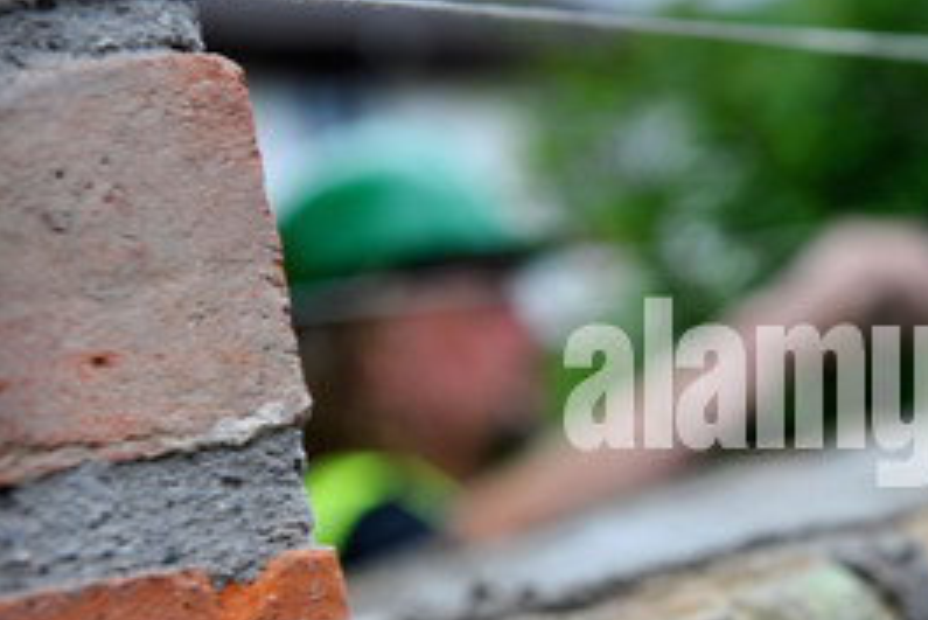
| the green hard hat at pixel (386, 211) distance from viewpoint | 228 cm. |
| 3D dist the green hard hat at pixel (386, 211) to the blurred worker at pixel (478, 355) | 19 cm. |
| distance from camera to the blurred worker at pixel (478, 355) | 225 cm. |
